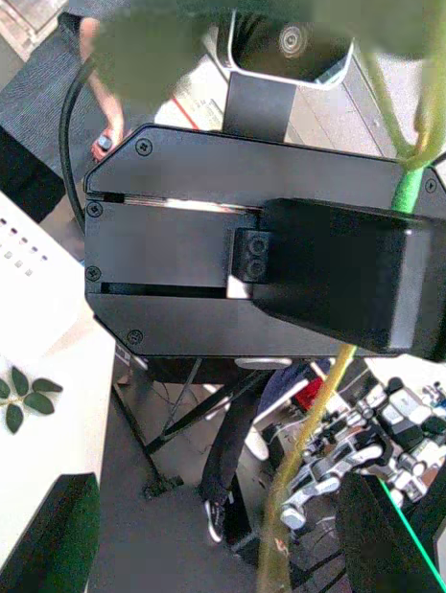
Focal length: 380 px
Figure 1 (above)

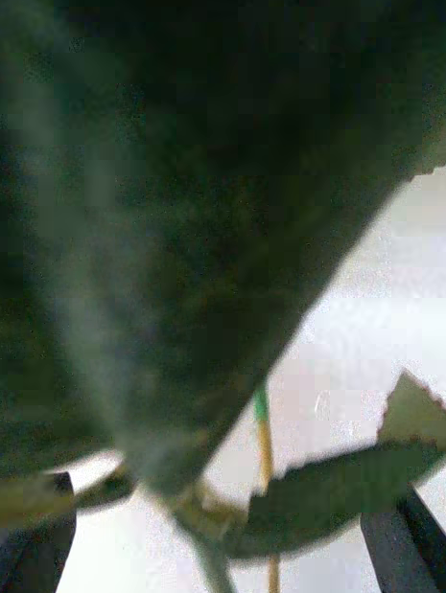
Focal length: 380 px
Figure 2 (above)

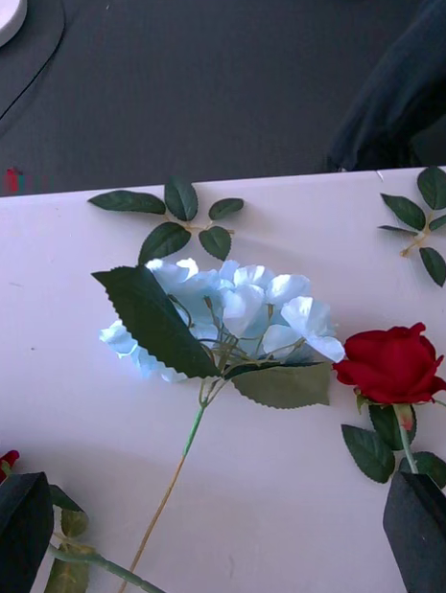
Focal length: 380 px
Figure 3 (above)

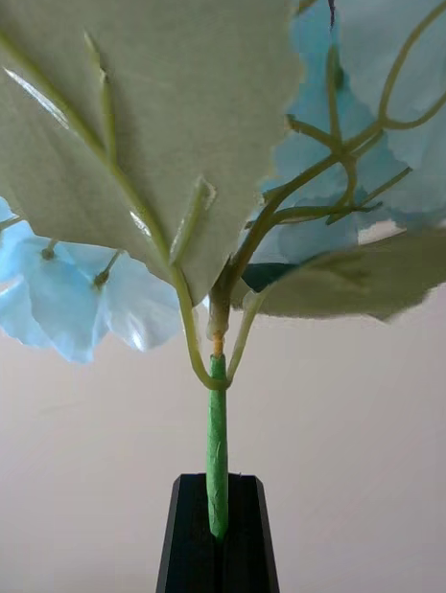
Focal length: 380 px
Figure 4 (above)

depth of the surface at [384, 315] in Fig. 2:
12.8 centimeters
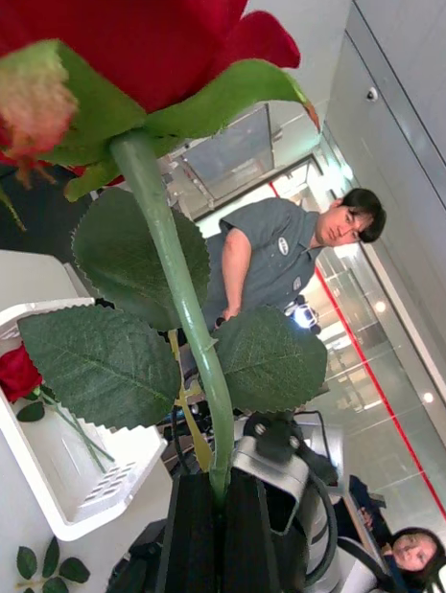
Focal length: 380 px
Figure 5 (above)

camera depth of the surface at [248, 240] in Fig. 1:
10.2 centimeters
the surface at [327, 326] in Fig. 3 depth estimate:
26.6 centimeters
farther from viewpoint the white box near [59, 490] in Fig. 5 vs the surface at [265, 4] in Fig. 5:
The surface at [265, 4] in Fig. 5
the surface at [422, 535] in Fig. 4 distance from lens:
21.3 centimeters
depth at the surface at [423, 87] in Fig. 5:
276.0 centimeters
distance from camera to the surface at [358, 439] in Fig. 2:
12.6 centimeters
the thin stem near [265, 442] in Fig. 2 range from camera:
12.5 centimeters
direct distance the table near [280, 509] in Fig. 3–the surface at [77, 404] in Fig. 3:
19.2 centimeters
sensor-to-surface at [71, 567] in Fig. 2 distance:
12.2 centimeters
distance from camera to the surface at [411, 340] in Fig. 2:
12.8 centimeters
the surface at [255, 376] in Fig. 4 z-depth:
24.7 centimeters
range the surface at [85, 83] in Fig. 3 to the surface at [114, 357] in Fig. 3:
130.6 centimeters
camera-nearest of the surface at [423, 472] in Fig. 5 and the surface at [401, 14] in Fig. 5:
The surface at [401, 14] in Fig. 5
